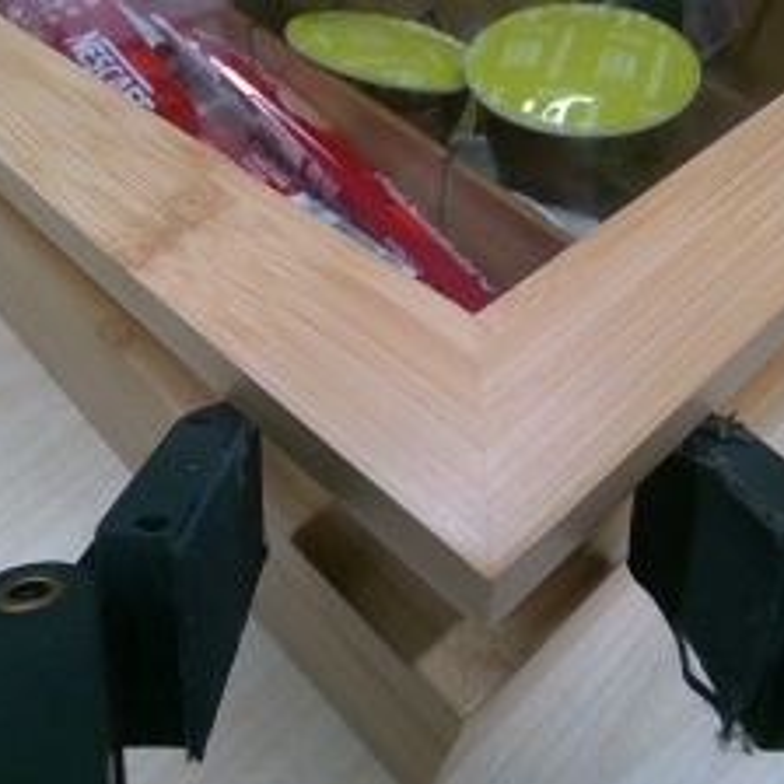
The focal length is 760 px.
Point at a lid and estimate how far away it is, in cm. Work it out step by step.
Location: (582, 71)
Opposite edges: (467, 70), (698, 70)
Span in the image = 698 - 467 = 231 px
Real span ~ 5.2 cm
Distance = focal length * real span / span in the image = 760 * 5.2 / 231 = 17.1 cm
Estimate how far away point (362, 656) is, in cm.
10.7
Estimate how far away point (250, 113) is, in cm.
17.0
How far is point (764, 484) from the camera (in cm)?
7.5
